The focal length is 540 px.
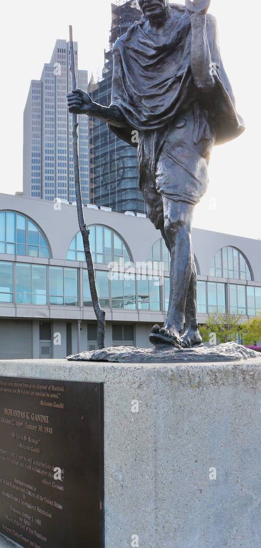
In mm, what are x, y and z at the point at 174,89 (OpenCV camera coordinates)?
(310, -1299, 3845)

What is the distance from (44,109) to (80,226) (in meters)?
75.0

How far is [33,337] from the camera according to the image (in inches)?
1587

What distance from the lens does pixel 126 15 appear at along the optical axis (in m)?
68.3

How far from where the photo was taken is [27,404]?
11.3 feet

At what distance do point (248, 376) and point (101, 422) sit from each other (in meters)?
0.79

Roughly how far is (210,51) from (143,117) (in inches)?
25.8

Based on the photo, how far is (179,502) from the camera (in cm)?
240

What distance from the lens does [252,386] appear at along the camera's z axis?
9.00 feet

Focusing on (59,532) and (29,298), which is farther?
(29,298)

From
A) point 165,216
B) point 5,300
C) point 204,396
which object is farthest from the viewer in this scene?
point 5,300

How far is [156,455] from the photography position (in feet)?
7.77

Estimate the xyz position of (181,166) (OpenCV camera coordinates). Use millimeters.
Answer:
(357, -752, 3777)

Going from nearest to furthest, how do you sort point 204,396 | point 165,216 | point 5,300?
point 204,396
point 165,216
point 5,300

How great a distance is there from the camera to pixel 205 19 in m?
3.72

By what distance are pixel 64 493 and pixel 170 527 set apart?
784 mm

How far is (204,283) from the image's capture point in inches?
1881

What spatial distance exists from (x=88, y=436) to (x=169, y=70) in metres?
2.64

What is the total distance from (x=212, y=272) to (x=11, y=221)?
19.5m

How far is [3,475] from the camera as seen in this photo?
3.65 metres

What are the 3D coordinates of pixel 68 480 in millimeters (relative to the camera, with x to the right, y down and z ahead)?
(-342, 1133, 2897)

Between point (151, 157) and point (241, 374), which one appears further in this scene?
point (151, 157)
